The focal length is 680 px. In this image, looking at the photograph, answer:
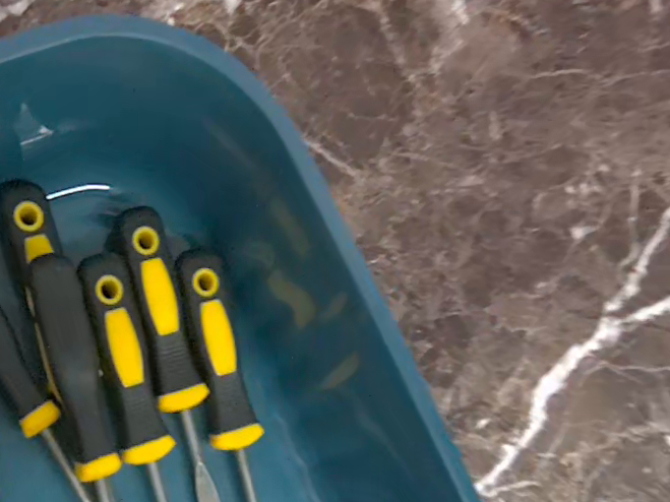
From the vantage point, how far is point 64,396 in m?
0.181

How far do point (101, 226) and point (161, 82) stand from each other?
0.171 ft

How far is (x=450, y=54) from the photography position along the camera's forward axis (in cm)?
31.4

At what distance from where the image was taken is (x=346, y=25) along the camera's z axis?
0.292 m

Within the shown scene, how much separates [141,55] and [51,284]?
6.3 centimetres

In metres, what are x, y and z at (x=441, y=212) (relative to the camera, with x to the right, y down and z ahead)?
(0.039, -0.012, 0.291)

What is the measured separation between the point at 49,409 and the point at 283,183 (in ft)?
0.296

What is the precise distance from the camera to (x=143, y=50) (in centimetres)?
17.9

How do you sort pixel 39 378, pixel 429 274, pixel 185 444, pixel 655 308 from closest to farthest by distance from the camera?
pixel 39 378 → pixel 185 444 → pixel 429 274 → pixel 655 308

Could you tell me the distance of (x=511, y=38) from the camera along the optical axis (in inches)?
13.10

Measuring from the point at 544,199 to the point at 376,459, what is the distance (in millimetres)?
157

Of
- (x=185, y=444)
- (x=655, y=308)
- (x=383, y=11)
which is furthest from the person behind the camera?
(x=655, y=308)

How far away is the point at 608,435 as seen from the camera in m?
0.302

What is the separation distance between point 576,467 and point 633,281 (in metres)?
0.084

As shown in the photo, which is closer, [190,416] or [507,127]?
[190,416]

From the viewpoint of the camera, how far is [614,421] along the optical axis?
12.02 inches

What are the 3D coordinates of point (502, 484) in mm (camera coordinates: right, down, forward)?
(62, 86, 271)

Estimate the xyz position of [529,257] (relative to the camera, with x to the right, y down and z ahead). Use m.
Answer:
(0.076, 0.005, 0.306)

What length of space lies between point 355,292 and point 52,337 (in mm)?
85

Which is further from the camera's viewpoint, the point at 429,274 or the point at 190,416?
the point at 429,274

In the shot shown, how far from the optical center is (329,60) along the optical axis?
0.933 feet

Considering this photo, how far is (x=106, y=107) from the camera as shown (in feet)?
0.629

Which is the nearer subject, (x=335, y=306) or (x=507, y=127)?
(x=335, y=306)
